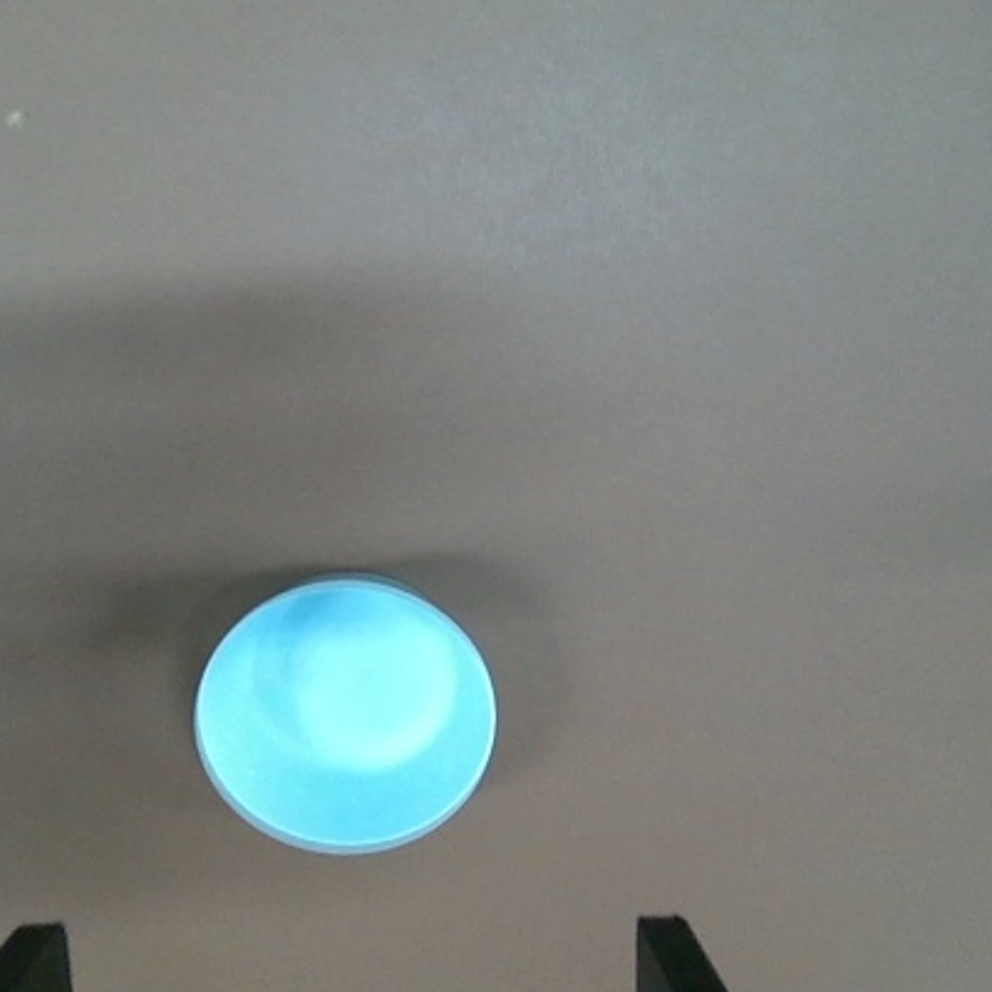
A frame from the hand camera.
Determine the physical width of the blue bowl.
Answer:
Edge to edge, the blue bowl spans 4.7 in.
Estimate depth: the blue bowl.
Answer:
Along the camera's viewing axis, the blue bowl is 16.9 in out.
